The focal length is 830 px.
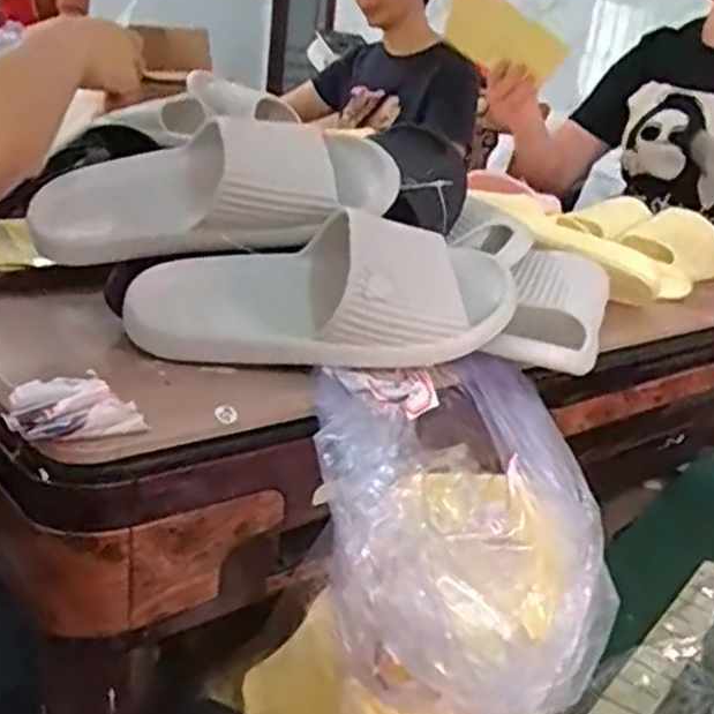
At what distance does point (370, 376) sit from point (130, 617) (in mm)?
209

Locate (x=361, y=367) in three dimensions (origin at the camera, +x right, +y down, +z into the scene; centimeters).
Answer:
(0.3, 0.7, 54.8)

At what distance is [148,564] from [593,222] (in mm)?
876

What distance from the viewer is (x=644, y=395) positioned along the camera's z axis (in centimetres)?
79.9

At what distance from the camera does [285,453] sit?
1.624 ft

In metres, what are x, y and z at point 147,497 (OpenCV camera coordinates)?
(-0.112, 0.075, 0.441)

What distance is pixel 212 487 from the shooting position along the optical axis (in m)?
0.468

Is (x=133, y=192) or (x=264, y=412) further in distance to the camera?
(x=133, y=192)

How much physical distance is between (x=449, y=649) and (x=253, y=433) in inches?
6.39

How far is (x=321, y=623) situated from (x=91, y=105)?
49.2 centimetres

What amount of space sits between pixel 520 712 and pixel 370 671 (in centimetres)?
9.4

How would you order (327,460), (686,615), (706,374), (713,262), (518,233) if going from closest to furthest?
(327,460), (518,233), (686,615), (706,374), (713,262)

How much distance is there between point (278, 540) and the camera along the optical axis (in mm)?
522

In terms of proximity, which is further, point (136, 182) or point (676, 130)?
point (676, 130)

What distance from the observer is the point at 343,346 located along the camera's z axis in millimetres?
535

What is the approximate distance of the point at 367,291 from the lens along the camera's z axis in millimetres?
523

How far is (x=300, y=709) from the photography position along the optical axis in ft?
1.887

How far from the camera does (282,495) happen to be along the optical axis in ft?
1.657

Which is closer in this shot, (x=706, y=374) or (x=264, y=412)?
(x=264, y=412)

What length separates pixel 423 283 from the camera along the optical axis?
0.541 m

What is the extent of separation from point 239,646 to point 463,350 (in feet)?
0.846

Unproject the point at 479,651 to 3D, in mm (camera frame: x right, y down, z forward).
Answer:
(67, 162, 459)

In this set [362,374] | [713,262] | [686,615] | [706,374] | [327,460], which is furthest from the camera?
[713,262]
